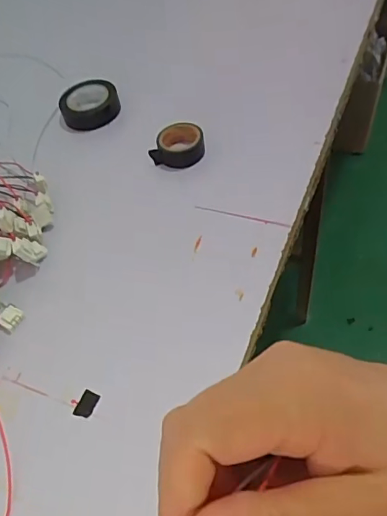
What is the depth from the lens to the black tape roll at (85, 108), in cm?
51.6
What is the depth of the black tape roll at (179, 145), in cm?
44.4
